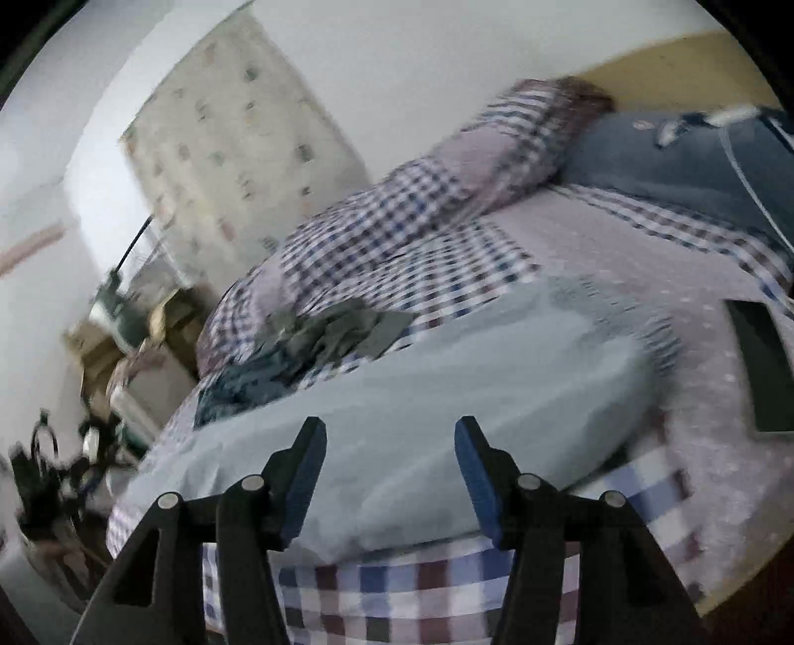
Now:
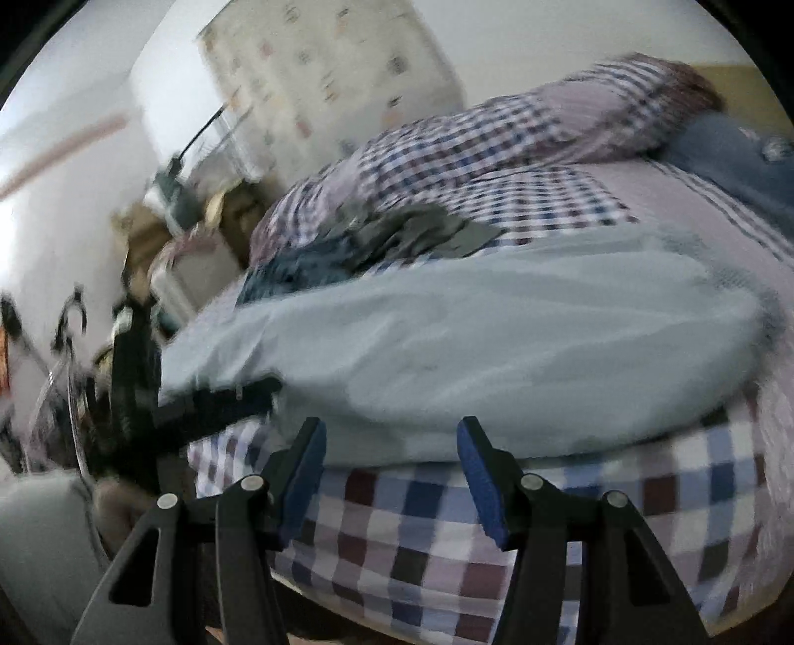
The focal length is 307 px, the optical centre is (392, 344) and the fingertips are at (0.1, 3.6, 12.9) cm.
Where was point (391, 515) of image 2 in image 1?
[353, 595]
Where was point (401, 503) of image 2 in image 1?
[358, 584]
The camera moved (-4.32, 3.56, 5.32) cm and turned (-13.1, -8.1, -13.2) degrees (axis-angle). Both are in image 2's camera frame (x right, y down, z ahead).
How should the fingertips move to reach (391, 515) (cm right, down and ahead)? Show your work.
Same point in image 1: (353, 595)
Lens distortion: too large to triangulate
Depth ≈ 18.7 cm
Right of the camera ≈ -0.1 cm
Down from the camera ≈ 11.8 cm
From the fingertips = (right, down, depth) - fingertips = (-0.1, 11.8, 18.7) - (0.1, 3.6, 12.9) = (-0.2, 8.2, 5.8) cm
Between the fingers? no
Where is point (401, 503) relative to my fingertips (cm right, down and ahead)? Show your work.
Same point in image 1: (358, 584)
Lens distortion: too large to triangulate
Depth ≈ 18.9 cm
Right of the camera ≈ 0.7 cm
Down from the camera ≈ 10.8 cm
From the fingertips = (right, down, depth) - fingertips = (0.7, 10.8, 18.9) - (0.1, 3.6, 12.9) = (0.6, 7.2, 6.0) cm
Between the fingers? no
